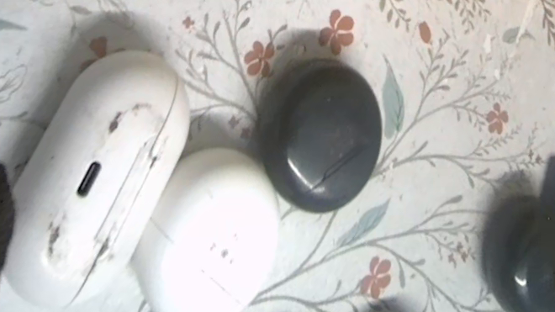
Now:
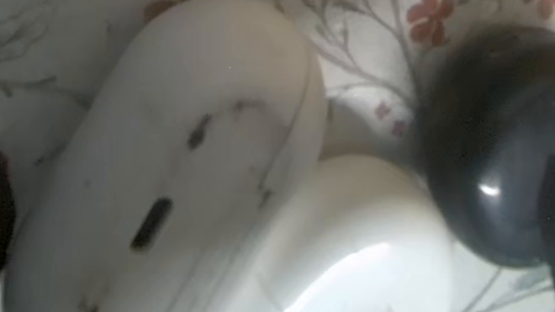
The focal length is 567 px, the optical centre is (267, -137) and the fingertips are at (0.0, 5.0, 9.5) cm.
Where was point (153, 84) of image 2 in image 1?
[83, 107]
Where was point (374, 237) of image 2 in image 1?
[223, 190]
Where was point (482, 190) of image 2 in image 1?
[291, 161]
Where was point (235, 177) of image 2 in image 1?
[135, 148]
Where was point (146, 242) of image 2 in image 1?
[86, 190]
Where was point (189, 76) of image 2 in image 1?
[105, 99]
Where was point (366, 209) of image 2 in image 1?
[218, 174]
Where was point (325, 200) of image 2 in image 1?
[194, 171]
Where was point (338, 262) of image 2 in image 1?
[202, 206]
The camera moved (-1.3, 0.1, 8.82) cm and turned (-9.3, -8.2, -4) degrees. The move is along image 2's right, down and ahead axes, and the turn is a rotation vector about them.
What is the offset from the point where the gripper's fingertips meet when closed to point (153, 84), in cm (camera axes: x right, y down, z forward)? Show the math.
Match in image 1: (83, 107)
Lens distortion: small, but non-square pixels can throw off triangulation
Depth ≈ 8.8 cm
Right of the camera ≈ -1.8 cm
Down from the camera ≈ 3.2 cm
Offset = (right, down, depth) - fingertips = (-1.8, 3.2, 8.8) - (0.0, 5.0, 9.5) = (-1.8, -1.8, -0.7) cm
Is that point where the fingertips would close? no
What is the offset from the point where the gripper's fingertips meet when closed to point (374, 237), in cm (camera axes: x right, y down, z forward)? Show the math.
Match in image 1: (223, 190)
Lens distortion: small
With the camera's turn undone = (223, 190) rotated by (9.3, 8.2, 4) degrees = (287, 75)
Disparity in y = 75 - 237 = -162 px
Pixels from centre = 75 - (-137) = 212 px
Depth = (focal length × move down - pixels from centre × move ahead) / disparity = (567 × 0.1 - 212 × 8.82) / (-162) = (56.7 - 1869.84) / (-162) = -1813.14 / (-162) = 11.2 cm
Right of the camera ≈ 2.1 cm
Down from the camera ≈ 6.9 cm
Offset = (right, down, depth) - fingertips = (2.1, 6.9, 11.2) - (0.0, 5.0, 9.5) = (2.1, 1.9, 1.7) cm
Is that point where the fingertips would close? no
